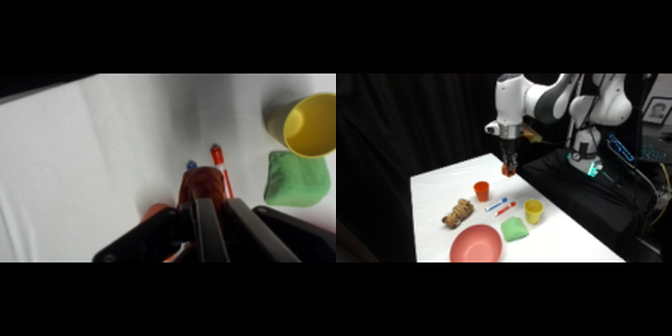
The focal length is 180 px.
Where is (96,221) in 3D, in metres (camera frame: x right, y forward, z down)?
(-0.151, 0.382, 0.108)

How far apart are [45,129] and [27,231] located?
241 mm

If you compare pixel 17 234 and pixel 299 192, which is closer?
pixel 299 192

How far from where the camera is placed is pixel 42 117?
331mm

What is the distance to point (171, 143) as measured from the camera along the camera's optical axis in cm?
32.2

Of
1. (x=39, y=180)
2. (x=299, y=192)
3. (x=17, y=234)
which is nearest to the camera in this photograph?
(x=299, y=192)

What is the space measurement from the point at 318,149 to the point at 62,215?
1.537 feet

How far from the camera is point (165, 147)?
0.33 metres

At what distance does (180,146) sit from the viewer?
1.057 feet

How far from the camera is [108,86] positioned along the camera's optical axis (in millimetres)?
306

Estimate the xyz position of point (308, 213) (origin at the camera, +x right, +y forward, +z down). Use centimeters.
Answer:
(25.7, 33.4, 8.0)

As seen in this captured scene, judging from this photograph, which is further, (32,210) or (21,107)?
(32,210)

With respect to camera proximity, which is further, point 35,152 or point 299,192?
point 35,152

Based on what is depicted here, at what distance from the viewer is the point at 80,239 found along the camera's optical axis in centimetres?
39.9

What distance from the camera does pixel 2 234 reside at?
415 mm

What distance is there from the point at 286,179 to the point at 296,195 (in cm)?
3.1

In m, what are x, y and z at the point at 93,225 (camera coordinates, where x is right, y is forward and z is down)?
(-0.159, 0.386, 0.118)

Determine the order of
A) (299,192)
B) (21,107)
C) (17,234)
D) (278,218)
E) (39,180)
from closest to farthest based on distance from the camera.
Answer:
(278,218) → (299,192) → (21,107) → (39,180) → (17,234)

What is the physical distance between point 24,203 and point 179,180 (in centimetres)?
33.3

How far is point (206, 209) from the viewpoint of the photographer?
102mm

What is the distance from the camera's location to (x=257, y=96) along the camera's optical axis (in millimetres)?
289

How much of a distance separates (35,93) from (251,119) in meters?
0.38

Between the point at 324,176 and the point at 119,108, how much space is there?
347 millimetres
